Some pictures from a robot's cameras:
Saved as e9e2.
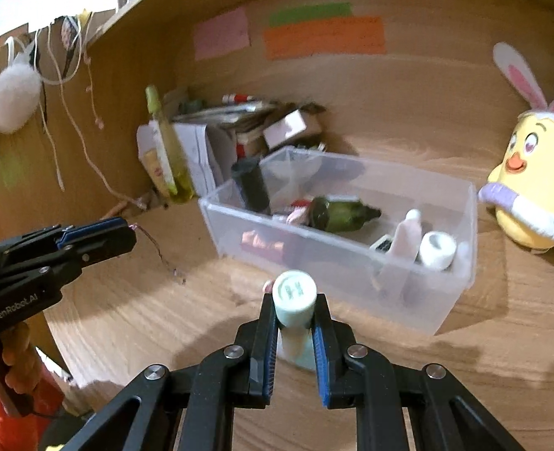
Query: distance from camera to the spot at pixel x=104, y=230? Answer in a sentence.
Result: The z-distance from the camera to the spot at pixel x=104, y=230 is 0.139 metres.
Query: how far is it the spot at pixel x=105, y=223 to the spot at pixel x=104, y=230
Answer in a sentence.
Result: distance from the spot at pixel x=105, y=223 to the spot at pixel x=104, y=230 is roughly 0.024 metres
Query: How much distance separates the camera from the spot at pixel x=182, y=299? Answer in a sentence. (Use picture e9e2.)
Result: Relative to the camera, the spot at pixel x=182, y=299 sits at a depth of 0.254 metres.
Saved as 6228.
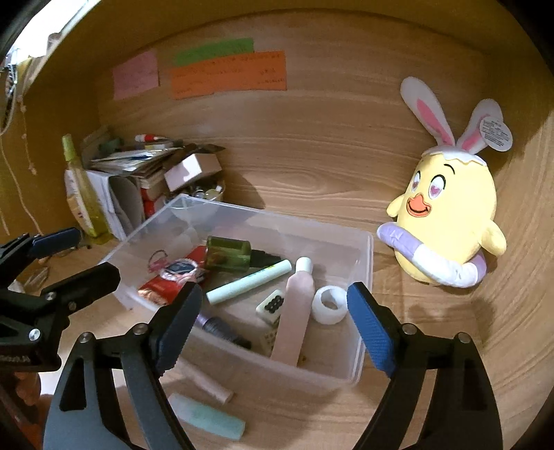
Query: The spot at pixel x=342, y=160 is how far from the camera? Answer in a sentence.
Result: Measured from the camera, the spot at pixel x=342, y=160 is 0.306 metres away.
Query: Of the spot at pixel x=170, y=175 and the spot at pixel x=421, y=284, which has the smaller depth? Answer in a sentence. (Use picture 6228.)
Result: Weighing the spot at pixel x=170, y=175 against the spot at pixel x=421, y=284 for camera distance, the nearer is the spot at pixel x=421, y=284.
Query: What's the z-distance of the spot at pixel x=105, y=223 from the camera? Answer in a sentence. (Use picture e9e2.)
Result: In camera coordinates, the spot at pixel x=105, y=223 has a depth of 0.157 metres.
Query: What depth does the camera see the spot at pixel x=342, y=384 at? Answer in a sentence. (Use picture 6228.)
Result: The depth of the spot at pixel x=342, y=384 is 0.100 metres.
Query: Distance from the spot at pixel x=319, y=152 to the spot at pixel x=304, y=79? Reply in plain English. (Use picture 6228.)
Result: Straight-line distance, the spot at pixel x=304, y=79 to the spot at pixel x=319, y=152: 0.117 metres.
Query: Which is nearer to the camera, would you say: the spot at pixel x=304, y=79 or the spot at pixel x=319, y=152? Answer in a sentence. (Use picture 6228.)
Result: For the spot at pixel x=304, y=79 versus the spot at pixel x=319, y=152, closer to the camera is the spot at pixel x=304, y=79.
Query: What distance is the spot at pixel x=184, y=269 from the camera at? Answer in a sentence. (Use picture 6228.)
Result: The z-distance from the camera to the spot at pixel x=184, y=269 is 0.235 metres.
